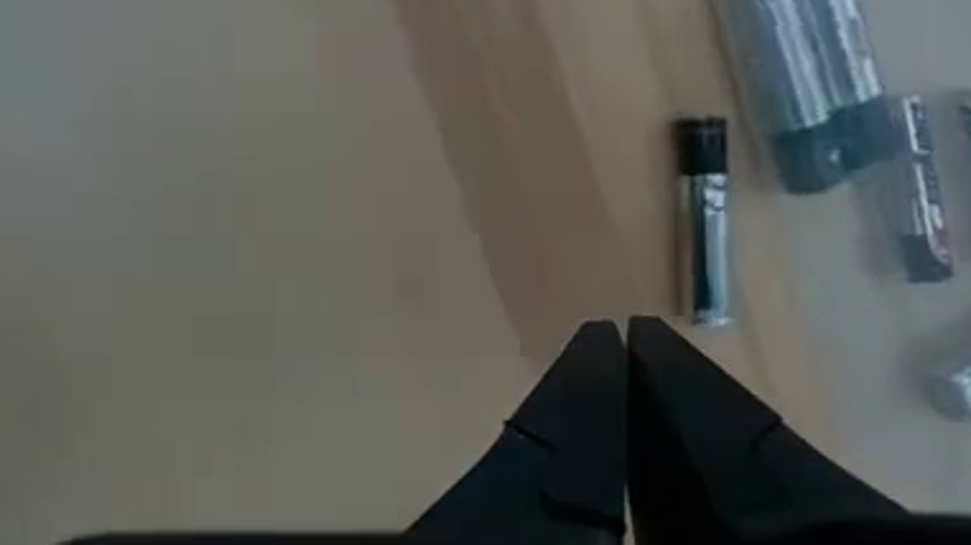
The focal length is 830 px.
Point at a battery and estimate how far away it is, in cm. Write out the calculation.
Pixel: (923, 233)
Endpoints: (901, 98), (931, 281)
Apparent size = √((931 − 901)² + (281 − 98)²) = 185 px
Actual size ≈ 4.4 cm
Depth = focal length × actual size ÷ apparent size = 830 × 4.4 ÷ 185 = 19.7 cm
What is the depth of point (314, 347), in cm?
14.8
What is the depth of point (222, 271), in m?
0.143
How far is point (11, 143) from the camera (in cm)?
13.1
